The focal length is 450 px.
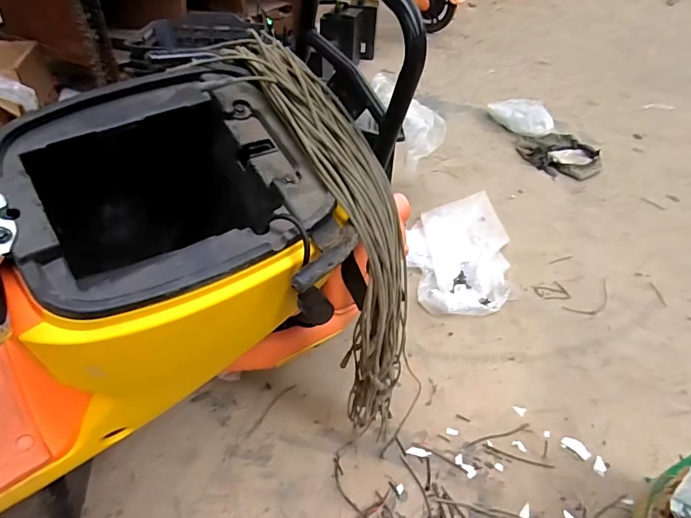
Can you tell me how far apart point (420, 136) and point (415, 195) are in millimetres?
292

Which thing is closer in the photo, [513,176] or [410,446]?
[410,446]

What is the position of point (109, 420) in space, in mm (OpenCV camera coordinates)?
(-306, 209, 585)

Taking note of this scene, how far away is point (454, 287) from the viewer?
3.748 feet

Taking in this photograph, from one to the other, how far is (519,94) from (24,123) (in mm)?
2186

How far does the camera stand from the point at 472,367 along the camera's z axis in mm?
984

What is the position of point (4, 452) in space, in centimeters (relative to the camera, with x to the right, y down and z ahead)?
(-42.6, 24.3, 56.4)

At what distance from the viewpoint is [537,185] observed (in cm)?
155.0

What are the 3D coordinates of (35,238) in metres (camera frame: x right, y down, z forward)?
(-0.259, -0.017, 0.376)

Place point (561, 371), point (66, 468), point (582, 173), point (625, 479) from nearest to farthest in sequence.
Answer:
1. point (66, 468)
2. point (625, 479)
3. point (561, 371)
4. point (582, 173)

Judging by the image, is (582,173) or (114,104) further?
(582,173)

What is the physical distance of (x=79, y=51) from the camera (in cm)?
157.4

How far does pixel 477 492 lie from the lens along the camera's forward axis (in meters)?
0.784

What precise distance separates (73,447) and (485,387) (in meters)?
0.746

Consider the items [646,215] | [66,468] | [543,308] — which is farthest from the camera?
[646,215]

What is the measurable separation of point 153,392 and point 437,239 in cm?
86.0

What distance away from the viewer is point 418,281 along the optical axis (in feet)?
3.763

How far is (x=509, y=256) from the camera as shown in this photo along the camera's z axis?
1.271m

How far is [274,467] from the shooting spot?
31.52 inches

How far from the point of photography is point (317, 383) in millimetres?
933

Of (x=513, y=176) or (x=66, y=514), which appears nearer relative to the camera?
(x=66, y=514)

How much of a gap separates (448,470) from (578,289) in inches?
25.11

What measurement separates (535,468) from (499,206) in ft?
2.780
